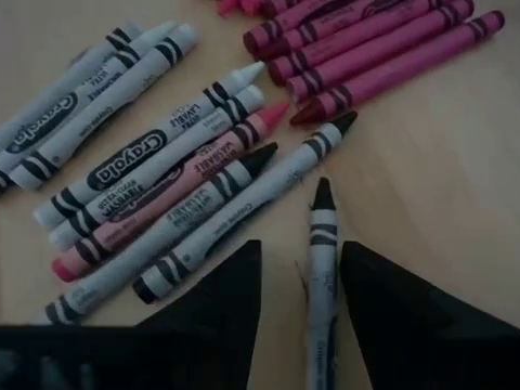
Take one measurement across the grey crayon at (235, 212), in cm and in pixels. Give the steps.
Actual size ≈ 9.1 cm
Edges: (140, 296), (353, 111)
Apparent size = √((353 − 140)² + (296 − 111)²) = 282 px
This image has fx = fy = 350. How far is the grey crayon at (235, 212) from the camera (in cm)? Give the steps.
Distance = focal length × actual size / apparent size = 350 × 9.1 / 282 = 11.3 cm
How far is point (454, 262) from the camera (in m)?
0.11
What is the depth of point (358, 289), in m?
0.09
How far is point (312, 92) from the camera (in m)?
0.12
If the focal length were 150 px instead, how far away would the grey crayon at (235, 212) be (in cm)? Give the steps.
Distance = focal length × actual size / apparent size = 150 × 9.1 / 282 = 4.8 cm
